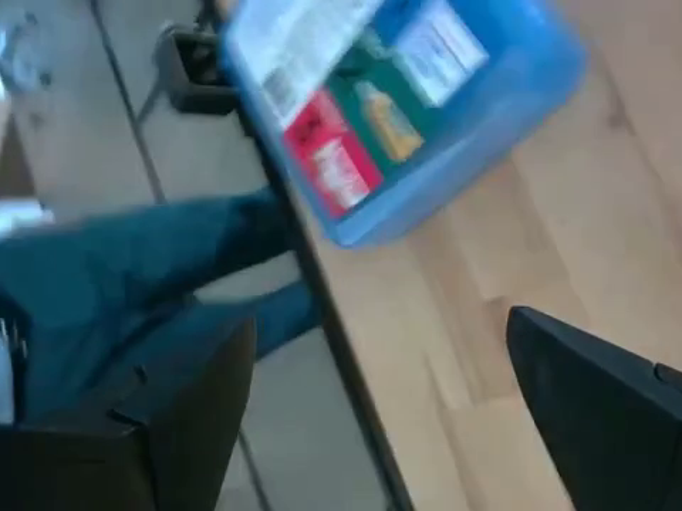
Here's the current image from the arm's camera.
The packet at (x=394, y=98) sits 18.4 centimetres from the camera.
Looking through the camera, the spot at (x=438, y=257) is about 23.5 centimetres away.
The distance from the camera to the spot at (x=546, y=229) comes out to 19.6 centimetres.
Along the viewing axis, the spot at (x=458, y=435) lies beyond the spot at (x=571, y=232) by 5.2 centimetres.
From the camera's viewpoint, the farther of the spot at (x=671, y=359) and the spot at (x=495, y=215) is the spot at (x=495, y=215).
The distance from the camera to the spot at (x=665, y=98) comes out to 16.0 centimetres.
